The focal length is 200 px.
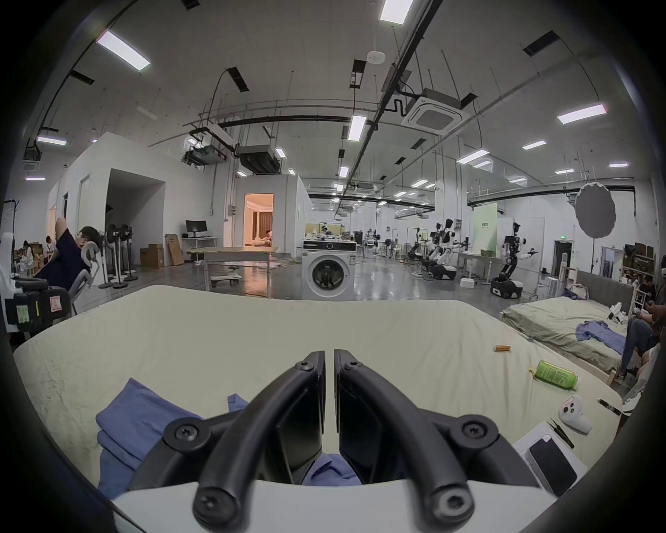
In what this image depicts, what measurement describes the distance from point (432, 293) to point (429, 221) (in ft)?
18.729

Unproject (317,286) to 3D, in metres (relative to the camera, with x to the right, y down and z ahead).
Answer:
(-0.174, 0.212, 2.180)

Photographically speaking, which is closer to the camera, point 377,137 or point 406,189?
point 377,137

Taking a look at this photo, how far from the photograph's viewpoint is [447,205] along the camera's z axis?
6091 millimetres

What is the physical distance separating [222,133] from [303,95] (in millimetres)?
2695

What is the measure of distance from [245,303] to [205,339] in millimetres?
365

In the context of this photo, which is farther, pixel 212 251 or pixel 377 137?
pixel 377 137

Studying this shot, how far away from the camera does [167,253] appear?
4.116 metres

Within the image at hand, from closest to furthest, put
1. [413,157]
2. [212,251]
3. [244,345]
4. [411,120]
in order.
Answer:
[244,345] < [212,251] < [411,120] < [413,157]

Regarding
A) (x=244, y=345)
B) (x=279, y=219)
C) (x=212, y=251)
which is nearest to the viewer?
(x=244, y=345)

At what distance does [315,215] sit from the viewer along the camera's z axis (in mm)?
8458

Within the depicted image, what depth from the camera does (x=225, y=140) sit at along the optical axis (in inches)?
155.57

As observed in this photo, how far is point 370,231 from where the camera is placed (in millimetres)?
8222

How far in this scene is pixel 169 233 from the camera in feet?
13.630

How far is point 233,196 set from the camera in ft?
20.467

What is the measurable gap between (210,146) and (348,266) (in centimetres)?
568.3

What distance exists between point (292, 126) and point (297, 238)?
451.8cm

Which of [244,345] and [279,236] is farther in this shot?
[279,236]

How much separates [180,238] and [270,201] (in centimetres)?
359.9

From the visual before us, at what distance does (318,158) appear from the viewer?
8.626 metres

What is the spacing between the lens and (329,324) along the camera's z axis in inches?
28.55

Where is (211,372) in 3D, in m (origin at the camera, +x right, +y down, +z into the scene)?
(-0.303, 0.262, 0.386)

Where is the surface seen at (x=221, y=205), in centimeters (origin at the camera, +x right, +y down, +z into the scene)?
(-375.9, -207.3, 577.5)
